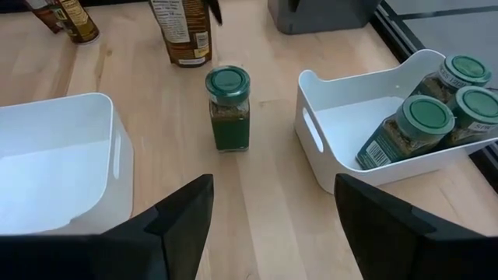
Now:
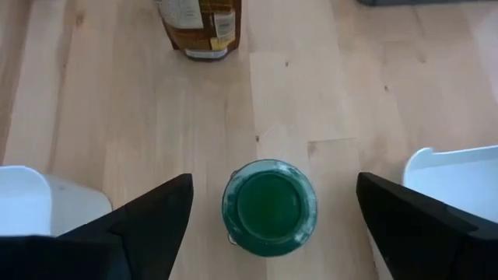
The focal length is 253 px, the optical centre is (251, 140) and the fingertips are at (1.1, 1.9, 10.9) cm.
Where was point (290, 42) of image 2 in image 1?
[243, 54]
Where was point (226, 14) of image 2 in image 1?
[202, 32]
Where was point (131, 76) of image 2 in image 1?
[144, 79]
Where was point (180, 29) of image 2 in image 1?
[176, 43]
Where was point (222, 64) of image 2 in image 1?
[202, 69]
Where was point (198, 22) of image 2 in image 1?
[186, 37]
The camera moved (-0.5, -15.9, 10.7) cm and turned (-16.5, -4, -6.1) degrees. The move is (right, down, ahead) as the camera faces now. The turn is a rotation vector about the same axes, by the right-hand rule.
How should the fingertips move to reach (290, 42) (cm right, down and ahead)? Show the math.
In image 1: (243, 54)
Lens distortion: small
With the camera's turn undone = (243, 54) rotated by (16.5, 4, 6.1) degrees = (276, -39)
Shift in y = -39 - 42 = -81 px
Pixels from centre = -39 - 140 = -179 px
Depth = (focal length · move down - pixels from centre · move ahead) / shift = (253 · (-15.9) - (-179) · 10.7) / (-81) = (-4022.7 - (-1915.3)) / (-81) = -2107.4 / (-81) = 26.0 cm
Right of the camera = (x - centre x) · depth / focal length = (290 - 251) · 26.0 / 253 = 4.0 cm
Down from the camera = (y - centre y) · depth / focal length = (42 - 140) · 26.0 / 253 = -10.1 cm
Offset = (right, down, depth) - fingertips = (4.0, -10.1, 26.0) - (1.1, 1.9, 10.9) = (2.9, -12.0, 15.1) cm
Is that point where the fingertips would close? no
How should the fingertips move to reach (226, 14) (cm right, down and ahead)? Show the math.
In image 1: (202, 32)
Lens distortion: small
With the camera's turn undone = (202, 32) rotated by (16.5, 4, 6.1) degrees = (231, -72)
Shift in y = -72 - 14 = -86 px
Pixels from centre = -72 - 140 = -212 px
Depth = (focal length · move down - pixels from centre · move ahead) / shift = (253 · (-15.9) - (-212) · 10.7) / (-86) = (-4022.7 - (-2268.4)) / (-86) = -1754.3 / (-86) = 20.4 cm
Right of the camera = (x - centre x) · depth / focal length = (226 - 251) · 20.4 / 253 = -2.0 cm
Down from the camera = (y - centre y) · depth / focal length = (14 - 140) · 20.4 / 253 = -10.2 cm
Offset = (right, down, depth) - fingertips = (-2.0, -10.2, 20.4) - (1.1, 1.9, 10.9) = (-3.1, -12.1, 9.5) cm
Is that point where the fingertips would close? no
